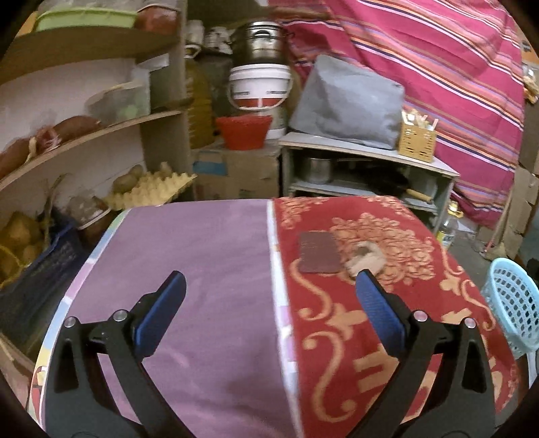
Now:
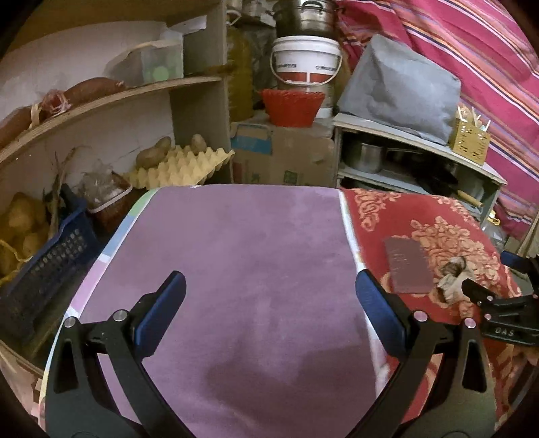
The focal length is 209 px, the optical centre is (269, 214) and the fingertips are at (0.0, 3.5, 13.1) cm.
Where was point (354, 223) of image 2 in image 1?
[277, 224]
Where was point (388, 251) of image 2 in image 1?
[300, 241]
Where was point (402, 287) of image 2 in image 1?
[308, 268]
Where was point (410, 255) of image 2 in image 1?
[320, 243]
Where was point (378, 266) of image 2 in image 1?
[291, 254]
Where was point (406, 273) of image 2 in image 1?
[314, 257]
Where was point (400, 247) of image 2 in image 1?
[313, 238]
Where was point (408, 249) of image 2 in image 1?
[320, 239]
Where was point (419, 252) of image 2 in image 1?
[331, 241]
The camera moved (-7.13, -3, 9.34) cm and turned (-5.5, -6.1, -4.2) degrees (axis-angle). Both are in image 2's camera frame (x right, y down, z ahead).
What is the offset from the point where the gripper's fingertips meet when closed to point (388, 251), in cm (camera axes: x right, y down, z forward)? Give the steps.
Same point in image 1: (300, 241)
Lens distortion: too large to triangulate
Depth by eye ≈ 23.6 cm
Right of the camera ≈ 15.4 cm
Down from the camera ≈ 4.8 cm
From the fingertips = (right, down, depth) - fingertips = (15.4, 4.8, 23.6) - (0.0, 3.5, 13.1) = (15.4, 1.3, 10.5) cm
Would closing now pinch that exact spot? no
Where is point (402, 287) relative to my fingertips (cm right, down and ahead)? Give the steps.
Same point in image 1: (308, 268)
Lens distortion: too large to triangulate
Depth by eye ≈ 19.1 cm
Right of the camera ≈ 15.2 cm
Down from the camera ≈ 8.4 cm
From the fingertips = (right, down, depth) - fingertips = (15.2, 8.4, 19.1) - (0.0, 3.5, 13.1) = (15.2, 4.9, 6.0) cm
Would closing now pinch that exact spot? no
